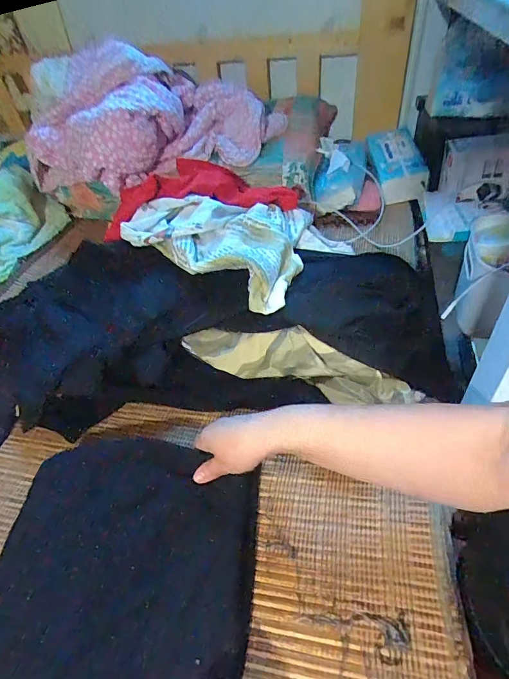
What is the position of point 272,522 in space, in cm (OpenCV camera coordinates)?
(1.8, 19.1, 40.2)

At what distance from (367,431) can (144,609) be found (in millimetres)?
254

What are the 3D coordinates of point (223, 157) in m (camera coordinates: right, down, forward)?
(-0.066, -0.386, 0.817)

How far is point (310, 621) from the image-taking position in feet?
1.097

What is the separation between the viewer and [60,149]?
31.65 inches

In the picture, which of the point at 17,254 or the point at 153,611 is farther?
the point at 17,254

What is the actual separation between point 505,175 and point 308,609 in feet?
2.344

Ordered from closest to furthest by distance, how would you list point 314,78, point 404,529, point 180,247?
point 404,529, point 180,247, point 314,78

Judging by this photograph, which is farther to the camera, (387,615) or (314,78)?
(314,78)

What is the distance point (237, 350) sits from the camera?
0.482 m

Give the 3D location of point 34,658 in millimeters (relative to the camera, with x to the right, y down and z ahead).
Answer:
(-186, 269, 325)

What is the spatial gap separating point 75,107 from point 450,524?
98.3 centimetres

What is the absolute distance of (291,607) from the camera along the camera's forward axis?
344mm

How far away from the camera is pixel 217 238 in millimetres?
602

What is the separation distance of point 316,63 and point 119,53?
483mm

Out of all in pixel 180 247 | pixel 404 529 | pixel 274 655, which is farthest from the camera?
pixel 180 247

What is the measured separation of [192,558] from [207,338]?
25.9 cm

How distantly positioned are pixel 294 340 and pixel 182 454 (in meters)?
0.184

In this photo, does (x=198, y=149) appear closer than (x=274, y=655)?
No

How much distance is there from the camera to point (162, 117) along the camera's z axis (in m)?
0.789

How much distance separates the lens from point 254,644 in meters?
0.333

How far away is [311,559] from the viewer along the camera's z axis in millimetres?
370

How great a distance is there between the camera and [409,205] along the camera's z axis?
2.657ft
